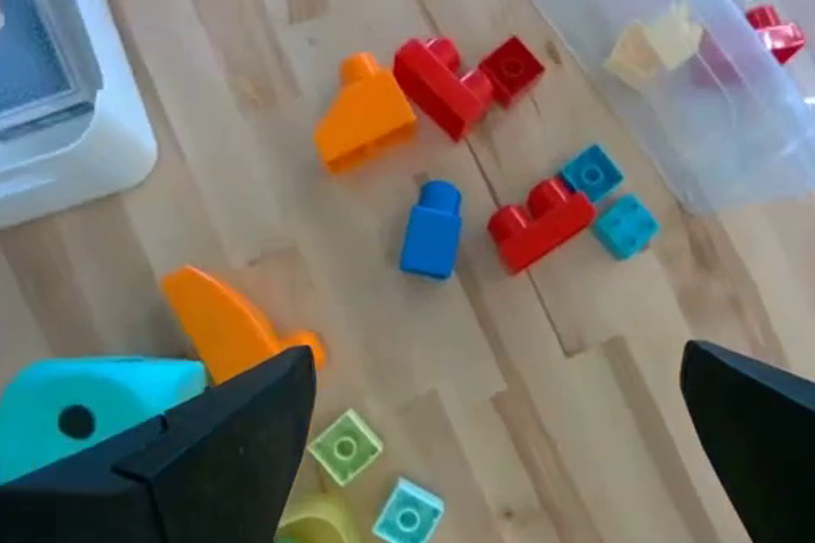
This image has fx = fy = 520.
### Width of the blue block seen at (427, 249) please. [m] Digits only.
0.032

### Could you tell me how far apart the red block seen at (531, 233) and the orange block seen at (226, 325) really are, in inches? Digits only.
7.5

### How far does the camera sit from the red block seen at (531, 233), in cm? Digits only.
32.3

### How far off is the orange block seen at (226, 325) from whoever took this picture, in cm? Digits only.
30.3

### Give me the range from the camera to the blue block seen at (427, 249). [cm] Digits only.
31.7

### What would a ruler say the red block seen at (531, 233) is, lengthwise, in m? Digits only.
0.062

